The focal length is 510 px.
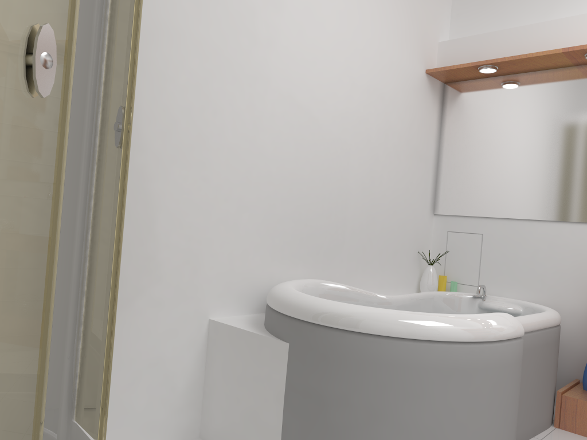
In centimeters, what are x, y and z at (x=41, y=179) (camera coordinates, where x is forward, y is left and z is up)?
(78, 39, 6)

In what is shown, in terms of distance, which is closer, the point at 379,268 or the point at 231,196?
the point at 231,196

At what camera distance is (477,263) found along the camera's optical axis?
3209mm

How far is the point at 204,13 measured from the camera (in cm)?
198

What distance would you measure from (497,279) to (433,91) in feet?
4.16

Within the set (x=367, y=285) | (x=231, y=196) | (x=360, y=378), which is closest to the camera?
(x=360, y=378)

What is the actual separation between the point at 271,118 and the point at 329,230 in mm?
676

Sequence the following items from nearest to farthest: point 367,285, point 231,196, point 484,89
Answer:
point 231,196 < point 367,285 < point 484,89

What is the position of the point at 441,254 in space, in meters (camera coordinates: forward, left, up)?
(3.38, -0.98, -0.23)

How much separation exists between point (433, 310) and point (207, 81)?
73.0 inches

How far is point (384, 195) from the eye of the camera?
297 cm

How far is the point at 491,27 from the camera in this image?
10.6 feet

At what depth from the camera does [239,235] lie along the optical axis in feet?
7.13

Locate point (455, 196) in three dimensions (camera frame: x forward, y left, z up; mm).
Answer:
(3326, -1060, 152)

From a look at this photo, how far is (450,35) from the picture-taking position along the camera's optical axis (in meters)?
3.43

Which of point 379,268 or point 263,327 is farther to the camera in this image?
point 379,268

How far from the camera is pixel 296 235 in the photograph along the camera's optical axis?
2435 mm

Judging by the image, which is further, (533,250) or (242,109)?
(533,250)

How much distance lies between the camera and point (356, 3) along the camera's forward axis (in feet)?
8.76

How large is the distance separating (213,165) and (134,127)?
37 cm

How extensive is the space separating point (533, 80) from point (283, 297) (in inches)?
86.2

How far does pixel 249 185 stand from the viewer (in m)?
2.20

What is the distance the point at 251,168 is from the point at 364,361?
99cm
